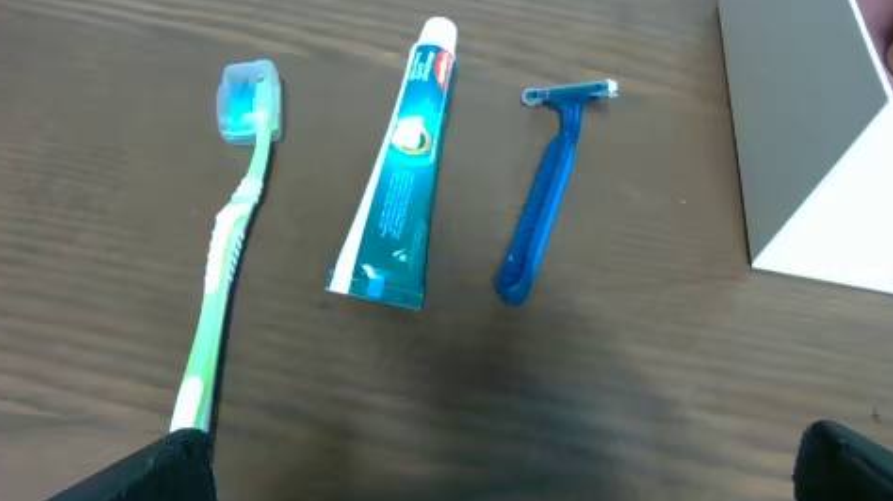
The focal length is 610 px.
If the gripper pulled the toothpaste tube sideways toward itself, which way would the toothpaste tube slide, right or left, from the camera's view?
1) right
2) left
1
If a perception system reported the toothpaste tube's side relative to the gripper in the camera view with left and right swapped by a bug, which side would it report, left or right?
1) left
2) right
2
